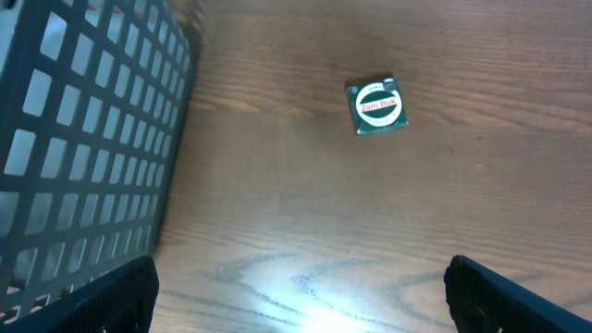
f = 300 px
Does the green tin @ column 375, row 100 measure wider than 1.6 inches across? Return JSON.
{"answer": true}
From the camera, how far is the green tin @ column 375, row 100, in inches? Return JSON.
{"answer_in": 14.8}
